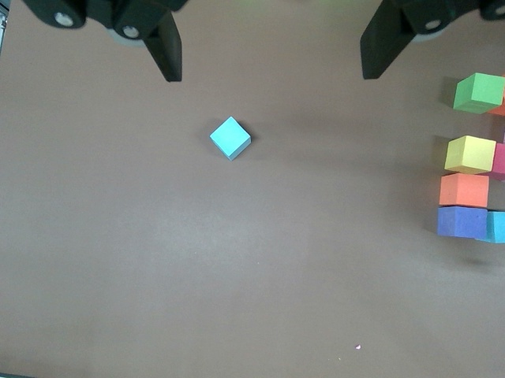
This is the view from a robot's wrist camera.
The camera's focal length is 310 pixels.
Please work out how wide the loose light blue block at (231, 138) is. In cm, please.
6.7
